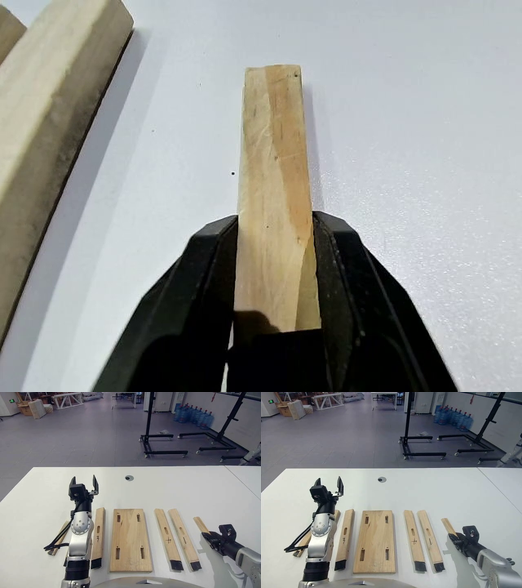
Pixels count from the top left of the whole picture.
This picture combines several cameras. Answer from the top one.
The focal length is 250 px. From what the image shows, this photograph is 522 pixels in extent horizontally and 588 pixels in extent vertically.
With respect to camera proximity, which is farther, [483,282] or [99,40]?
[99,40]

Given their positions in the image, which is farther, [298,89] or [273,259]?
[298,89]

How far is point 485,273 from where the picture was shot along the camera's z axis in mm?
98

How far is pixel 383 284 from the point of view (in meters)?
0.063

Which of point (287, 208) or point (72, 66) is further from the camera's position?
point (72, 66)

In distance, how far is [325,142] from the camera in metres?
0.134

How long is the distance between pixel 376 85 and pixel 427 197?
75mm

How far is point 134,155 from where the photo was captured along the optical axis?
0.139m

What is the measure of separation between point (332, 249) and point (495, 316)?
0.246ft

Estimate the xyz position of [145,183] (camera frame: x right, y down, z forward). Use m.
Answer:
(-0.066, -0.013, 0.132)

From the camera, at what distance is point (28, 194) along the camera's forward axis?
0.378 ft

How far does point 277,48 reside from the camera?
166mm

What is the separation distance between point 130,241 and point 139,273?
0.017m

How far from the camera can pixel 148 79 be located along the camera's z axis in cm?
16.3

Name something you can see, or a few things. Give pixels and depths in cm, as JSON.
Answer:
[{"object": "short crossbar", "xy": [273, 164], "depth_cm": 11.1}]

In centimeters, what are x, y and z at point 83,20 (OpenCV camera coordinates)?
(-11.7, -11.7, 15.2)

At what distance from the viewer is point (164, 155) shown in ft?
0.452

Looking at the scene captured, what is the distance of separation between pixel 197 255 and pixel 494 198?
12.9 cm
